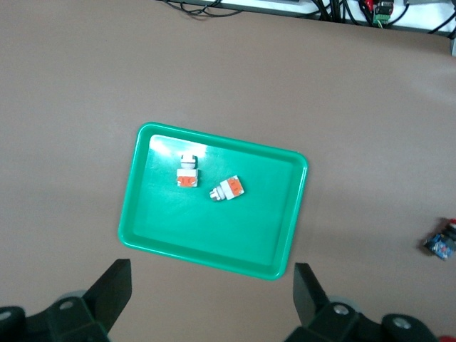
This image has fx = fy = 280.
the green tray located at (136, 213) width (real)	34 centimeters.
